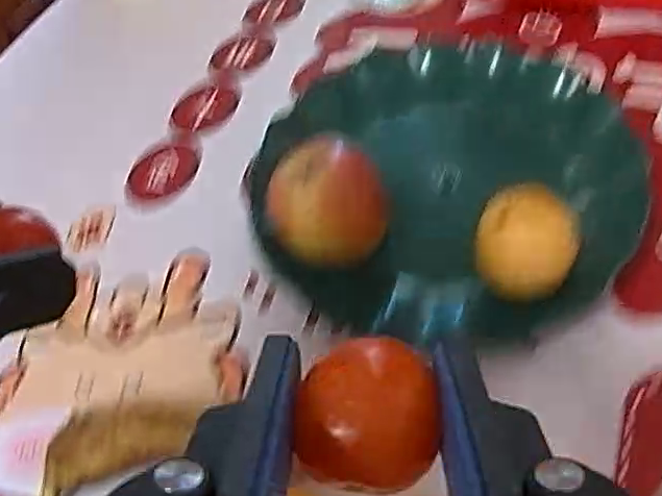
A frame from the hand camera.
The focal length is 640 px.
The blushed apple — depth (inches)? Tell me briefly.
12.9 inches from the camera.
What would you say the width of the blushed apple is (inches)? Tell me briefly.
I'd estimate 2.6 inches.
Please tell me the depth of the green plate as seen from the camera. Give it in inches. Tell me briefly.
15.8 inches from the camera.
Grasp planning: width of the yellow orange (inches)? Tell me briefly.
Looks like 2.1 inches.
